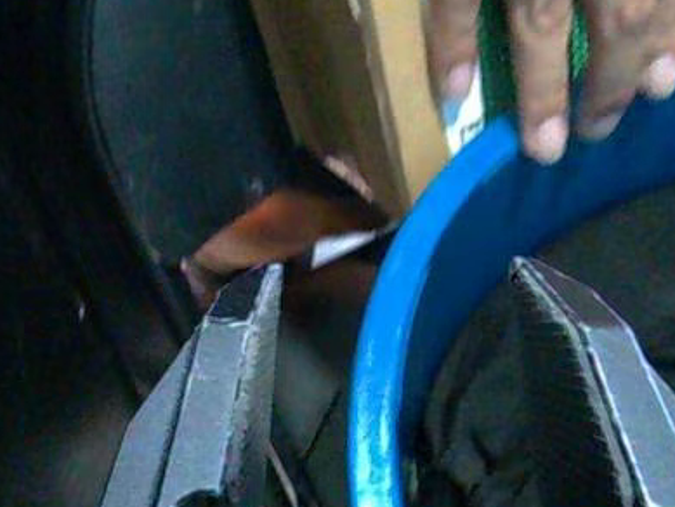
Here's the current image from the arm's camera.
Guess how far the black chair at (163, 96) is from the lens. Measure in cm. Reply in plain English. The depth at the black chair at (163, 96) is 32.8 cm.
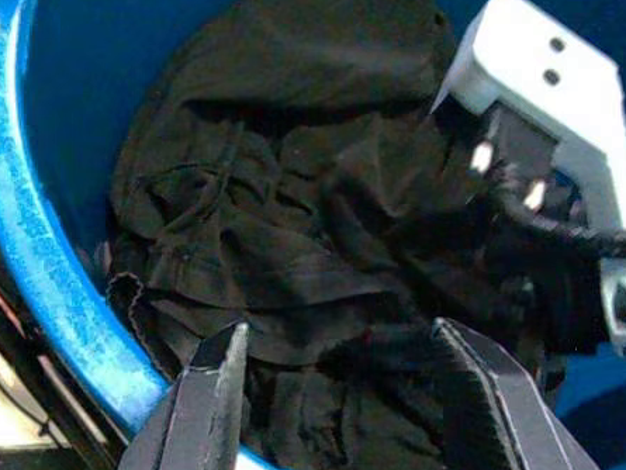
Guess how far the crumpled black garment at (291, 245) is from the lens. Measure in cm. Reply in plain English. The depth at the crumpled black garment at (291, 245) is 25.4 cm.
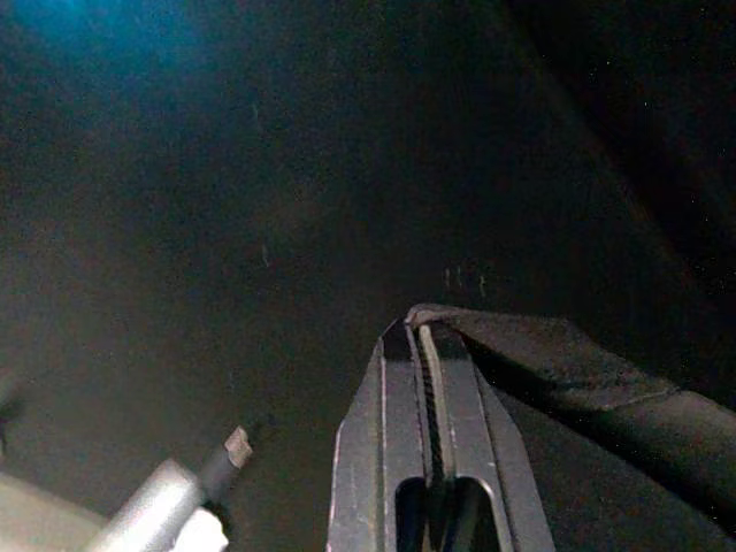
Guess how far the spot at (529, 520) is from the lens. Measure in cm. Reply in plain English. The depth at the spot at (529, 520) is 6.3 cm.
